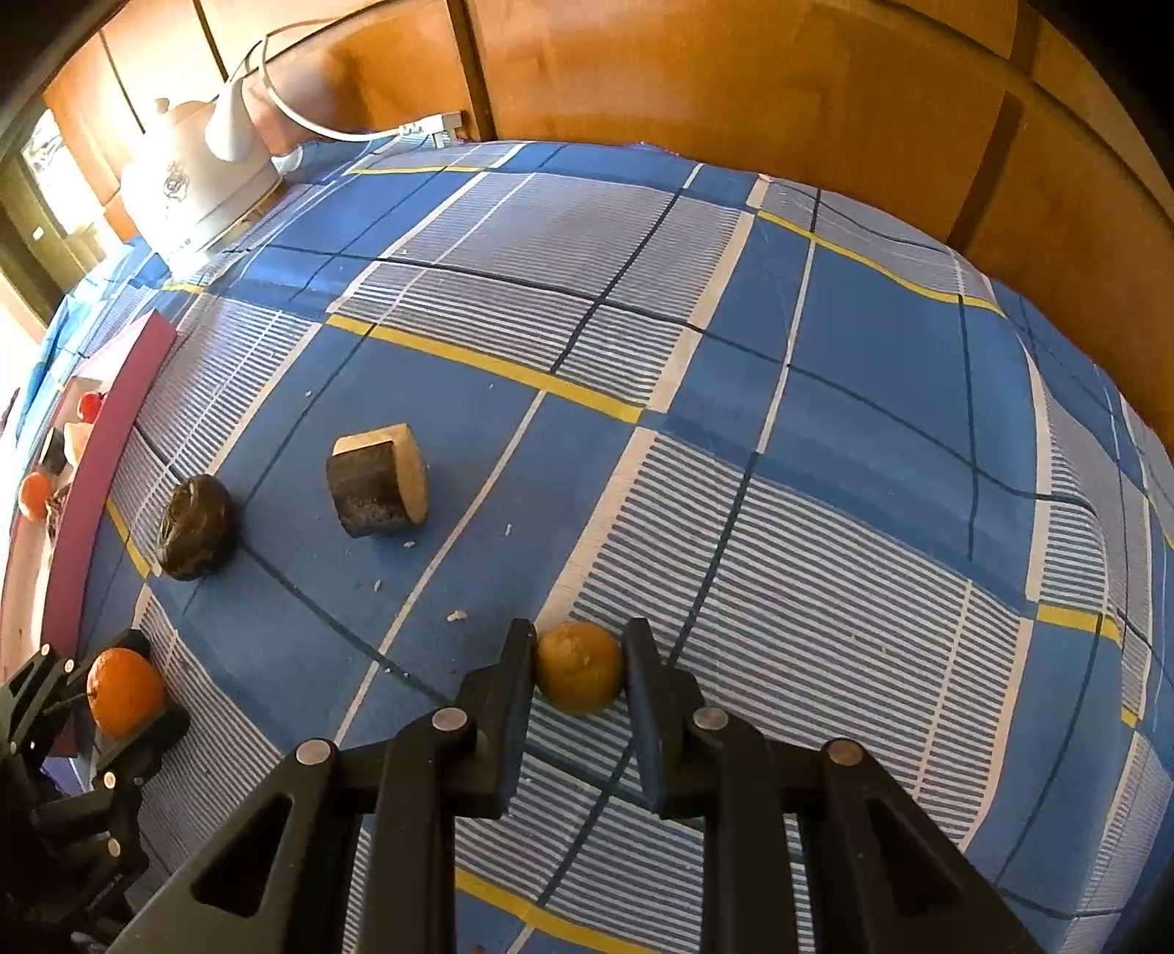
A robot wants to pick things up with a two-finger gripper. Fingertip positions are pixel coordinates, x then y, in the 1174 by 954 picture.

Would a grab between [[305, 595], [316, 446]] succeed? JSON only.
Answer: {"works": false, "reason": "misses"}

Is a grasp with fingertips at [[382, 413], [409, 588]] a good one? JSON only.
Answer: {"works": true}

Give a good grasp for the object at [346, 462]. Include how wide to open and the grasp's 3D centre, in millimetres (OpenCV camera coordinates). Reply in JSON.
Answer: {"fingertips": [[331, 507], [457, 473]], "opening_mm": 47, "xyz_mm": [-61, -7, 138]}

